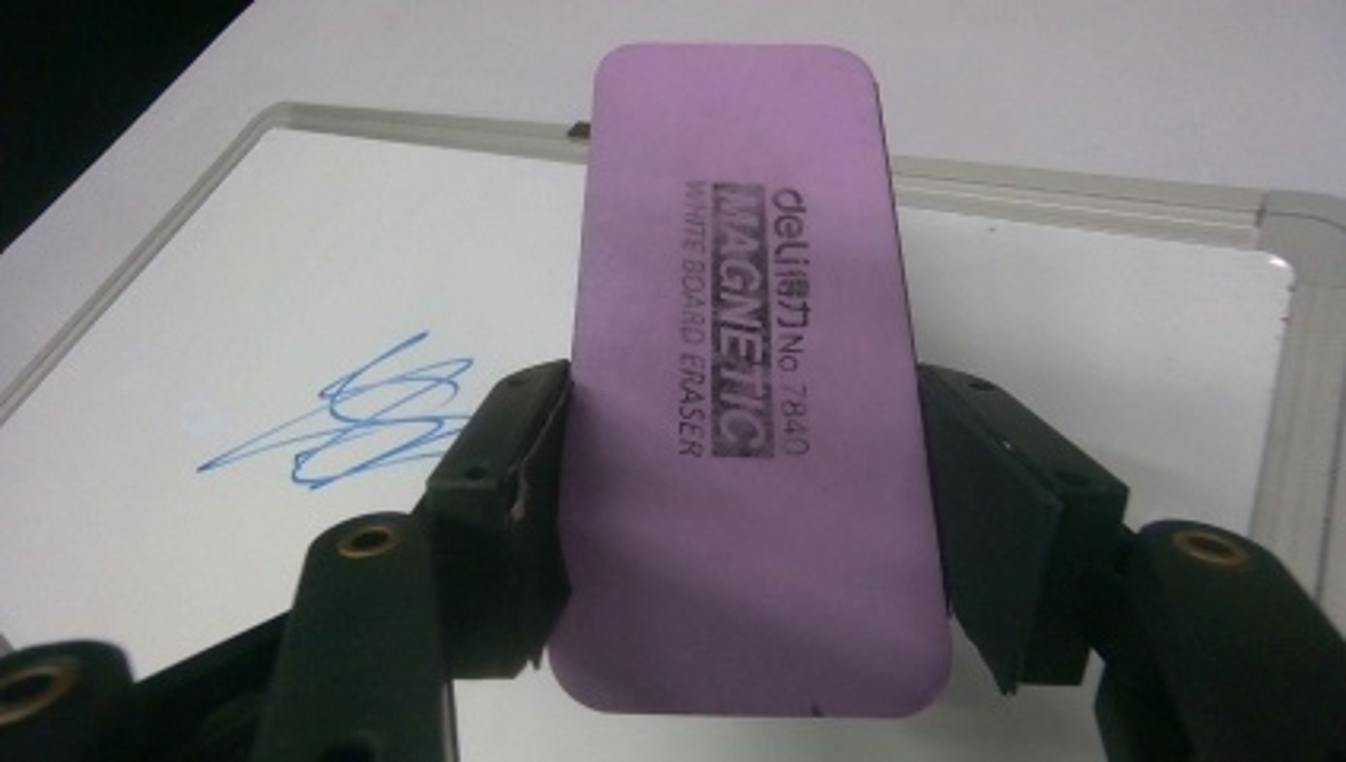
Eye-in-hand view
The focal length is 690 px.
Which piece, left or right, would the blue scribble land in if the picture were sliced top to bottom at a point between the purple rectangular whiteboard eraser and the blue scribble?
Left

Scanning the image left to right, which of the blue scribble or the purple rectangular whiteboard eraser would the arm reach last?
The purple rectangular whiteboard eraser

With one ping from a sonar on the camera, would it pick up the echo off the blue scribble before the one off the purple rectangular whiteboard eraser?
No

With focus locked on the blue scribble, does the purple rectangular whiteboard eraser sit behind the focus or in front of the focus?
In front of the focus

